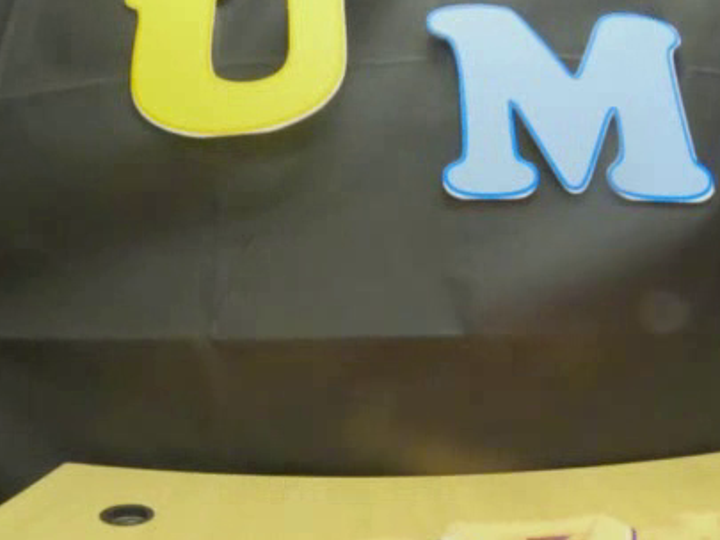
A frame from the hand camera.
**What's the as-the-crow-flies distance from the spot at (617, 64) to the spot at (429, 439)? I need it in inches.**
About 27.2 inches

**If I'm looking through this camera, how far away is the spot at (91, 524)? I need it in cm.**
About 50.2 centimeters

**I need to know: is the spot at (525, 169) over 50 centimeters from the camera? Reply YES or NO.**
YES

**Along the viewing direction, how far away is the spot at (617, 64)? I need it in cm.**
About 76.9 centimeters

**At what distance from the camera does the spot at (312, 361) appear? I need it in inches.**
About 28.1 inches

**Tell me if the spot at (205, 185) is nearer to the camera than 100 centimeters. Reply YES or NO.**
YES

